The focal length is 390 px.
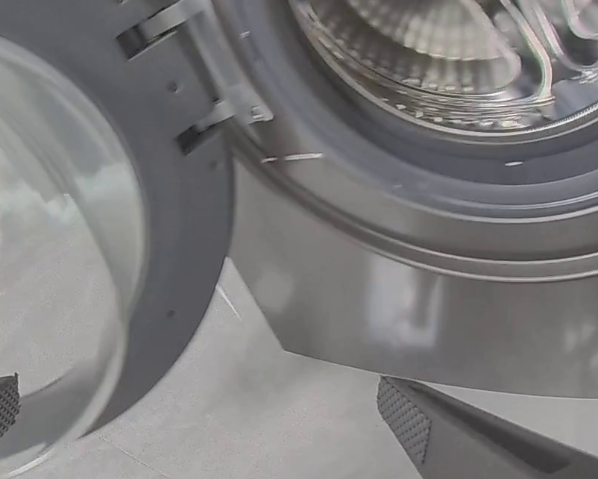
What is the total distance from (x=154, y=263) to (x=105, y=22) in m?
0.17

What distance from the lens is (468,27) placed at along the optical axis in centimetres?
44.3

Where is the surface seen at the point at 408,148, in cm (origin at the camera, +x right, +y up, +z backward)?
(8.8, 6.9, -30.9)

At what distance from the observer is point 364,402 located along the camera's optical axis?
52.9 cm

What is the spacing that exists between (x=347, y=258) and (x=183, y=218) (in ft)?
0.55

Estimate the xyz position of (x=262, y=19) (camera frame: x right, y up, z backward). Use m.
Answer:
(-0.018, 0.144, -0.231)

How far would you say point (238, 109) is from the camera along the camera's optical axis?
0.28m

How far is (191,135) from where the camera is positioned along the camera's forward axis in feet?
0.83

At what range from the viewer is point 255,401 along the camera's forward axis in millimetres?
577

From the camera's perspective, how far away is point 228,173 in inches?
11.04

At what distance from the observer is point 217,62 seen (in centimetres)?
26.1

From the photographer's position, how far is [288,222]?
0.36m

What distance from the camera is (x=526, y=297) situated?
1.075 ft

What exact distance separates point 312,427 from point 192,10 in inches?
20.25

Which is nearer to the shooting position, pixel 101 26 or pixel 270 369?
pixel 101 26

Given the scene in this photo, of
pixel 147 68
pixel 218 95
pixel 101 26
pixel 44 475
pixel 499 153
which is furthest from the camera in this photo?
pixel 44 475

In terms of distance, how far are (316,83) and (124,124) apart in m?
0.15

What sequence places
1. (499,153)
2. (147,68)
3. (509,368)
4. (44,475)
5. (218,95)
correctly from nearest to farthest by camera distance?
(147,68) → (218,95) → (499,153) → (509,368) → (44,475)

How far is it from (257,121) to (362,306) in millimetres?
226

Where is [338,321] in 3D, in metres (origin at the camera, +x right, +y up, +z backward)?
(0.047, -0.094, -0.460)

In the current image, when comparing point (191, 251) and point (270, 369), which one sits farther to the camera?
point (270, 369)

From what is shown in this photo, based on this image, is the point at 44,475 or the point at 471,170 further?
the point at 44,475

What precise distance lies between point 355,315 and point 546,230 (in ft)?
0.73
